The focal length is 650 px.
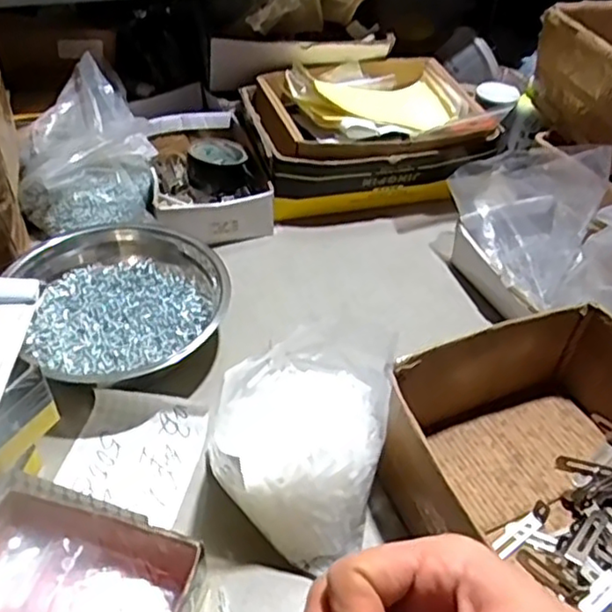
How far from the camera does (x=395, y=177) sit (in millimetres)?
911

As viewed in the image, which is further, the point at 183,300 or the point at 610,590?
the point at 183,300

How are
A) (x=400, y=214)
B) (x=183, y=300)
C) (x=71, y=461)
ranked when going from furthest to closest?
(x=400, y=214) → (x=183, y=300) → (x=71, y=461)

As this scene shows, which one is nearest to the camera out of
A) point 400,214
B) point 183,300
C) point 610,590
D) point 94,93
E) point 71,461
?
point 610,590

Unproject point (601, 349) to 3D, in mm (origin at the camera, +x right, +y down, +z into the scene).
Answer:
(296, 44, 656)

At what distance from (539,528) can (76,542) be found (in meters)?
0.41

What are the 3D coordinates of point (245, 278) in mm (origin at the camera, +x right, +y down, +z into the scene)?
(-77, -35, 834)

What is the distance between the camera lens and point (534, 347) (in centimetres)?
67.1

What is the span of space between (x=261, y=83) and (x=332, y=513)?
67.9cm

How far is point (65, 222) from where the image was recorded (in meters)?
0.85

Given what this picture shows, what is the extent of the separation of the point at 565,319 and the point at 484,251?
0.571ft

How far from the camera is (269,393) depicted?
2.017ft

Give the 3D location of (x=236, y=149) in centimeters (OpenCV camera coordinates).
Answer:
(-10.3, -23.4, 97.5)

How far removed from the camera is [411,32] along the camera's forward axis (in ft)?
3.65

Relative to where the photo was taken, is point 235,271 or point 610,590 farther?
point 235,271

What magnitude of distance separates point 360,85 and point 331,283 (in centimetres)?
38.4

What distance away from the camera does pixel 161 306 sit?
77.4 cm

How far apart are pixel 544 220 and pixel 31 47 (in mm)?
770

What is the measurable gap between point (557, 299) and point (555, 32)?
1.166 ft

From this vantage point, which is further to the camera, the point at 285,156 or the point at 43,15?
the point at 43,15

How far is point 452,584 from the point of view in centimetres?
25.2

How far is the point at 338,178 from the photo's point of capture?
90.0cm

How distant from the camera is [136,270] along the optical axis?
81.2cm
